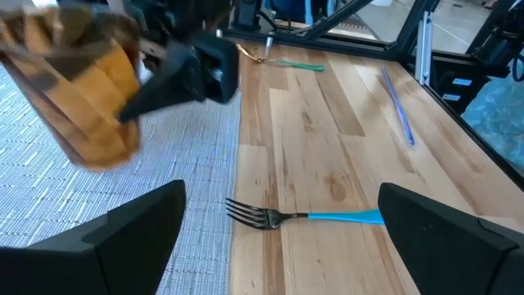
Along the direction of approach, how far does the fork @ x=260, y=218 lie ahead of the tips?
a. 32.9 cm
b. 6.3 cm
c. 18.9 cm
d. 10.9 cm
d.
Forward gap along the tool axis between gripper tips and the blue handle @ x=370, y=216?
a. 12.8 cm
b. 27.6 cm
c. 5.9 cm
d. 2.7 cm
a.
Please give the three-axis offset from the jaws to the amber cup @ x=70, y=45.
a. left 11.9 cm, then up 6.0 cm, then forward 6.1 cm
b. right 11.9 cm, then up 6.0 cm, then forward 6.1 cm
c. left 11.9 cm, then down 6.0 cm, then forward 6.1 cm
d. right 11.9 cm, then down 6.0 cm, then forward 6.1 cm
a.
Find the gripper displacement, left-right and up-down in the camera view, that aligns it with the blue handle @ x=370, y=216.
a. right 9.5 cm, then up 9.6 cm
b. right 9.5 cm, then down 9.6 cm
c. left 9.5 cm, then up 9.6 cm
d. left 9.5 cm, then down 9.6 cm
b.
how much do we shift the wrist sideways to center the fingers on the fork @ x=260, y=218
left 1.4 cm
